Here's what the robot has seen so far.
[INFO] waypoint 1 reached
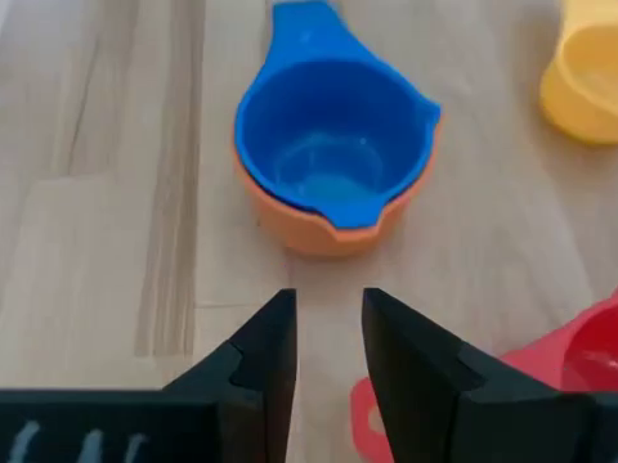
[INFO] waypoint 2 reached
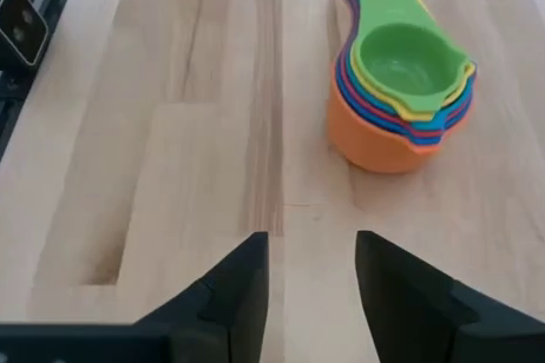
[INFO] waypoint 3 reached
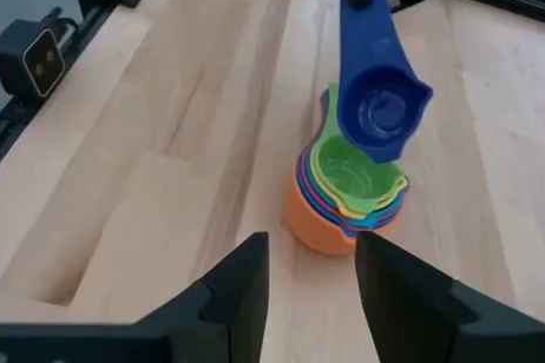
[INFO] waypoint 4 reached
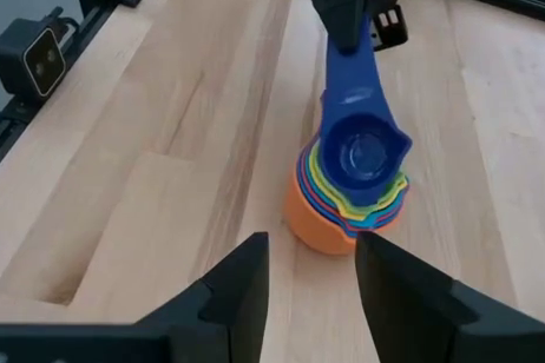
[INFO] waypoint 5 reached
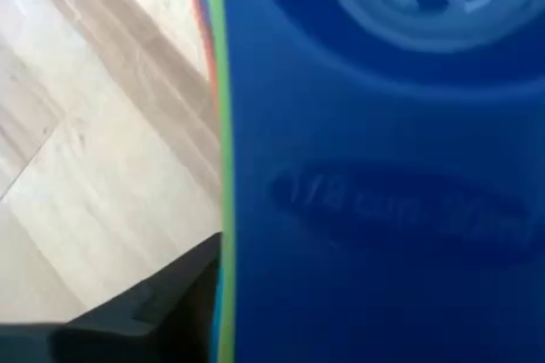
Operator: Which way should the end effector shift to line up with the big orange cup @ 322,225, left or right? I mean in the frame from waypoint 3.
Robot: Right
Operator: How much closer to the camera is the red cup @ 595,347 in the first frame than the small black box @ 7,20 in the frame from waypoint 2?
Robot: 8.0 cm
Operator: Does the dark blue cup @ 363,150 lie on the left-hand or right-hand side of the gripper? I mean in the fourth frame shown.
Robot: Right
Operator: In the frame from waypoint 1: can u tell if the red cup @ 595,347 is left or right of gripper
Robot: Right
